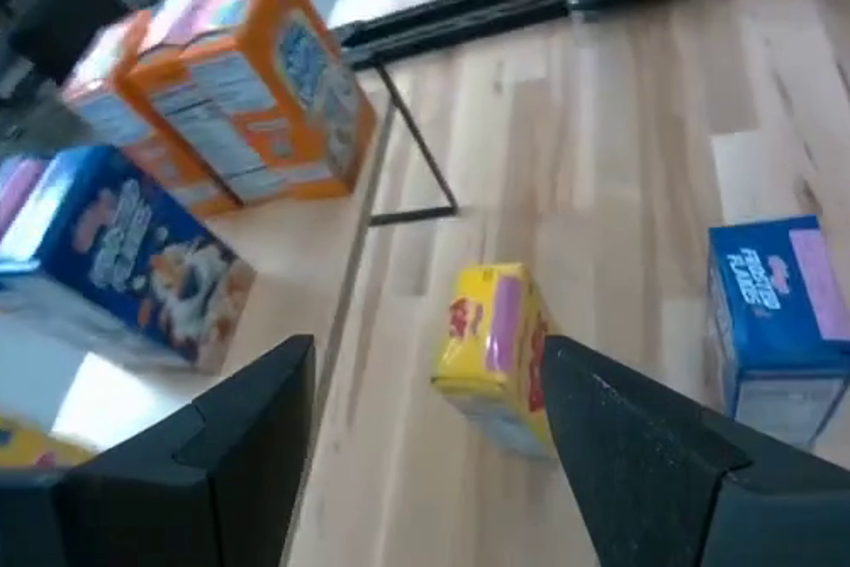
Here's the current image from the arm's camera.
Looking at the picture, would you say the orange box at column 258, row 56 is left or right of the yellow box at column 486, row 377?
left
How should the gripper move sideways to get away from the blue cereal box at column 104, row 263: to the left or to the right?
right
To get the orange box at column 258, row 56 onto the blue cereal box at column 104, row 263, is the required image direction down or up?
down
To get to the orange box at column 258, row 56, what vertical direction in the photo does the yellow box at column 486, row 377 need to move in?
up
